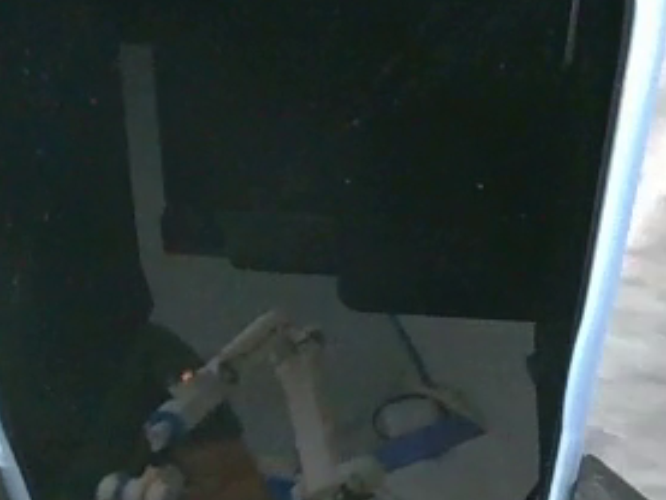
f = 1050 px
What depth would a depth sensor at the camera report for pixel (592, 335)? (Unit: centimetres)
Roughly 11.3 cm
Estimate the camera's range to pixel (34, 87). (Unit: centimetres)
Roughly 10.0 cm
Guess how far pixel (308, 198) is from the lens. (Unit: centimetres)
Roughly 10.7 cm
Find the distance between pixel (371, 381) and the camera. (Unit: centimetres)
Roughly 12.0 cm
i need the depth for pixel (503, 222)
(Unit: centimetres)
Roughly 10.6 cm
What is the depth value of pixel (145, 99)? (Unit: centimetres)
Roughly 10.1 cm
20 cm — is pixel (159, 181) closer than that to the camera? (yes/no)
Yes
